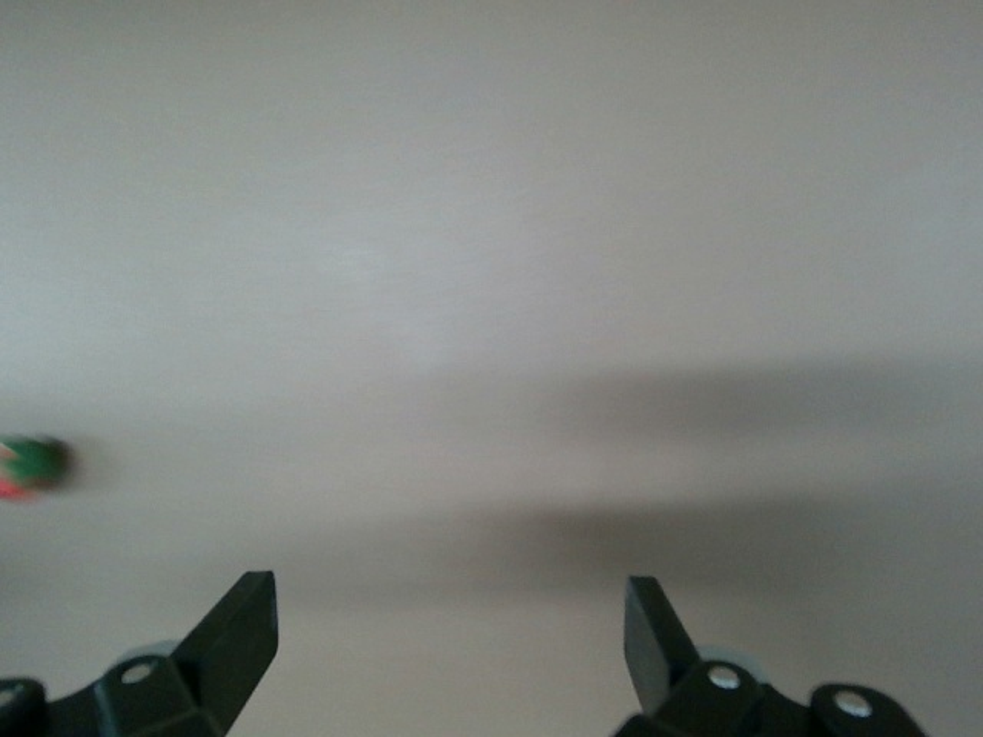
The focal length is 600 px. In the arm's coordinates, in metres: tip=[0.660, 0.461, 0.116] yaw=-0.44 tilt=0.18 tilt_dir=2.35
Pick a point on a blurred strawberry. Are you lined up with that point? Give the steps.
Blurred strawberry: at (31, 464)
Going straight down, the gripper lands at: (512, 485)
Offset right in the image ≈ -0.251 m
Offset up in the image ≈ 0.007 m
Image right, in the arm's axes = (cos(yaw), sin(yaw)) = (cos(-0.44), sin(-0.44)) = (0.905, -0.426)
Image up, in the arm's axes = (-sin(yaw), cos(yaw)) = (0.426, 0.905)
Move = offset right · image right + offset up · image up = -0.251 · (0.905, -0.426) + 0.007 · (0.426, 0.905) = (-0.224, 0.113) m
New position = tip + move = (0.660, 0.461) + (-0.224, 0.113) = (0.436, 0.574) m
Distance to move = √((-0.224)² + 0.113²) = 0.251 m
Lined up (within 0.02 m)? 0.251 ≥ 0.02, so no
